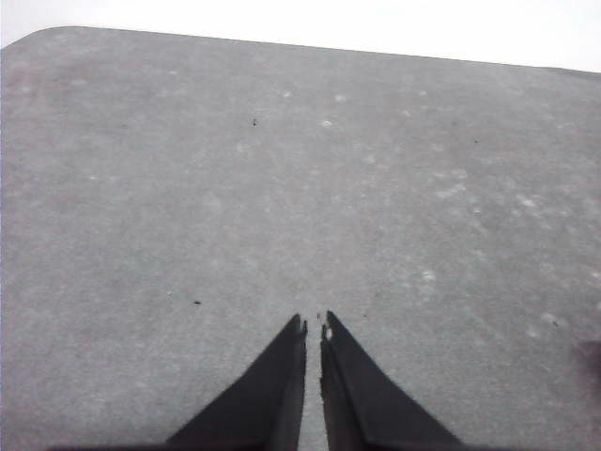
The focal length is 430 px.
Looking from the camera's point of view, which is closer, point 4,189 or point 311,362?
point 311,362

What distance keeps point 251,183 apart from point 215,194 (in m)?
0.033

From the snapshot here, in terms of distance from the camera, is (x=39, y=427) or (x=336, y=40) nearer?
(x=39, y=427)

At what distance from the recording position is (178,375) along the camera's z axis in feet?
0.720

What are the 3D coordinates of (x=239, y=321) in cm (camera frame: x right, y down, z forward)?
(-4.2, 5.7, 24.9)

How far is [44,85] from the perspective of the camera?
1.578 feet

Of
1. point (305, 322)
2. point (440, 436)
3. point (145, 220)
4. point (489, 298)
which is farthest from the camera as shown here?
point (145, 220)

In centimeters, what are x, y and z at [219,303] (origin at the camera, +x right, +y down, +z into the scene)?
(-5.6, 4.8, 25.8)

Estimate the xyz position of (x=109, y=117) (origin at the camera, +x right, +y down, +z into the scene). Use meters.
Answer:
(-0.205, -0.108, 0.433)

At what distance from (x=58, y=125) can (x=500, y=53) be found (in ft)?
2.122

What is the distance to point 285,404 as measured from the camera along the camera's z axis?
82mm

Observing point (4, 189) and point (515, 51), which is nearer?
point (4, 189)

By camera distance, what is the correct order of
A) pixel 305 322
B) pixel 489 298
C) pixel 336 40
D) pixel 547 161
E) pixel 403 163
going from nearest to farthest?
pixel 305 322
pixel 489 298
pixel 403 163
pixel 547 161
pixel 336 40

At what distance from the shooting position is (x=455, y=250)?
319 mm

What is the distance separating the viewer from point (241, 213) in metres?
0.330

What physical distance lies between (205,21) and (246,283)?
0.539m

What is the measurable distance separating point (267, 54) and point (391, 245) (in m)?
0.436

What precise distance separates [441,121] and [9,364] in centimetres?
46.0

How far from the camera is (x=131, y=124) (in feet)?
1.397

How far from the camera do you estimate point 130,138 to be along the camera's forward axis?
40.5cm

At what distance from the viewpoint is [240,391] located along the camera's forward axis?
83 millimetres

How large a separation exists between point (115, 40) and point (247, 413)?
68.1 cm

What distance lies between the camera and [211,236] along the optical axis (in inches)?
12.05
